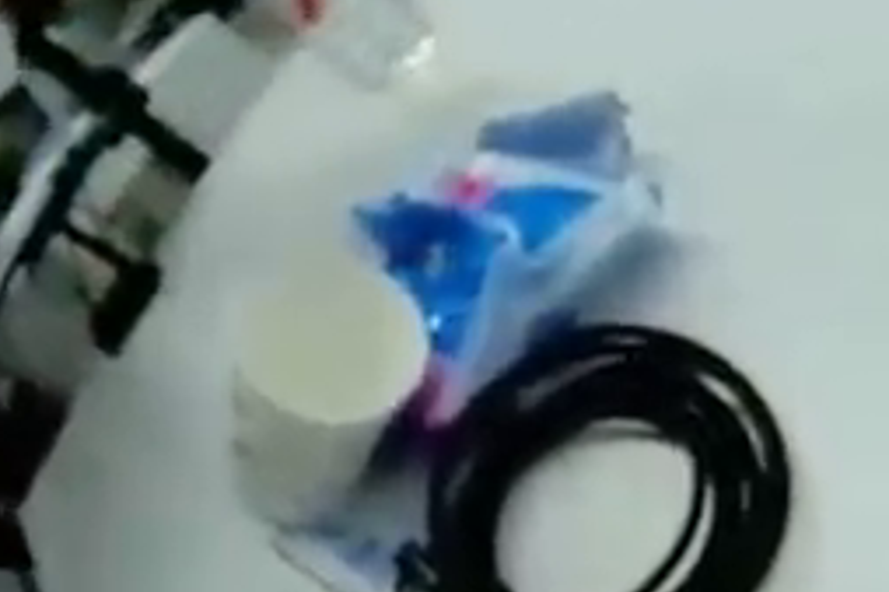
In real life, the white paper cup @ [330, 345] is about 9.0 cm long.
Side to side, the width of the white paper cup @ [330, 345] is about 5.5 cm.
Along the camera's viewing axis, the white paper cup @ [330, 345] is 22.7 cm out.
